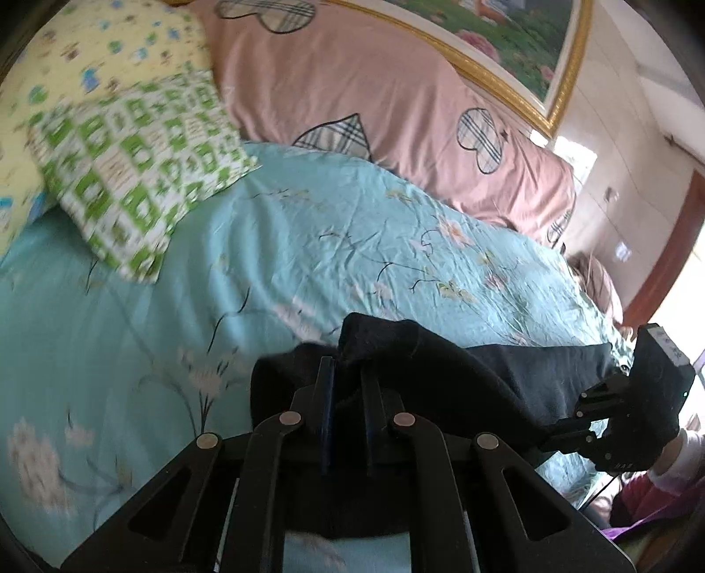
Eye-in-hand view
Tell me how far into the scene the spot at (213, 370) sits, measured from the camera. Report lengths in cm. Reply in plain English.
Answer: The camera sees the spot at (213, 370) at a depth of 17.8 centimeters.
How far are the spot at (371, 424) and the spot at (332, 150) from each other (cm)? Reply in plain English.
Answer: A string stretched from the spot at (371, 424) to the spot at (332, 150) would measure 57.3 centimeters.
What is the distance between the spot at (328, 339) and the spot at (396, 410), measured point to point (cm)? Reply in plain English.
Answer: A straight line from the spot at (328, 339) to the spot at (396, 410) would be 16.6 centimeters long.
Which object, the spot at (388, 153) or the spot at (396, 410), has more distance to the camera? Reply in plain English.
Answer: Out of the spot at (388, 153) and the spot at (396, 410), the one further from the camera is the spot at (388, 153).
How far back is the spot at (332, 150) relative to the spot at (371, 424), as seen by the camera (cm)? Reply in plain English.
Answer: The depth gap between the spot at (371, 424) and the farther spot at (332, 150) is 45.0 centimeters.
